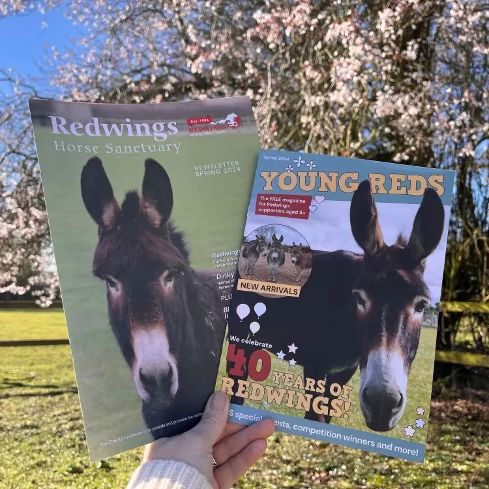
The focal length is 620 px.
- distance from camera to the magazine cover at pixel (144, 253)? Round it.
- It's roughly 0.51 metres from the lens.
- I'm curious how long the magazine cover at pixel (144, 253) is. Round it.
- Looks like 0.28 metres.
